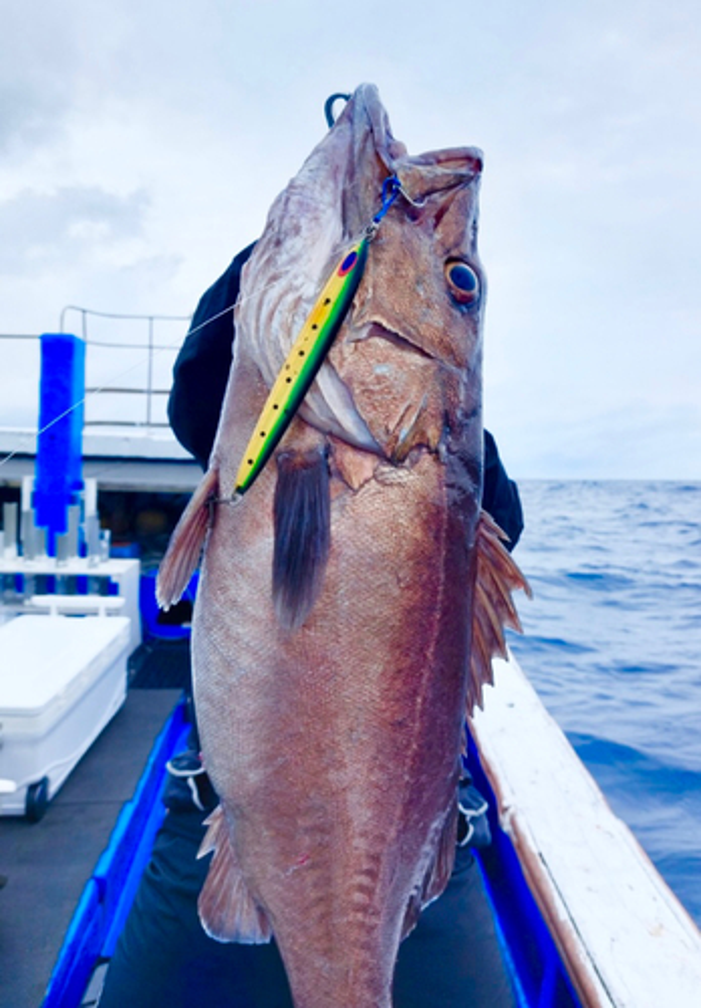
What's the biggest dimension of the metal jig lure located at (309, 349)?
a: 36.3 centimeters
b: 55.0 centimeters
c: 24.0 centimeters
d: 83.3 centimeters
c
